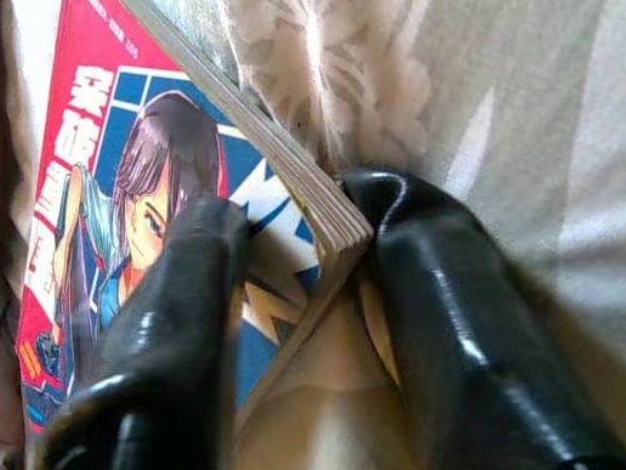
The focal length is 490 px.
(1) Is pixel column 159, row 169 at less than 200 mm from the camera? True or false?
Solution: true
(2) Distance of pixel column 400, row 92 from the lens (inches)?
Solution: I'd say 3.2 in.
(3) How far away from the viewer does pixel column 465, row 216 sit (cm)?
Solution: About 8.5 cm.
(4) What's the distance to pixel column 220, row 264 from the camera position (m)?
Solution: I'd estimate 0.082 m.
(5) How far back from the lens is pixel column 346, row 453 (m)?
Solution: Close to 0.087 m.
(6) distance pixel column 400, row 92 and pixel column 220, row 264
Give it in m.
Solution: Somewhere around 0.042 m.
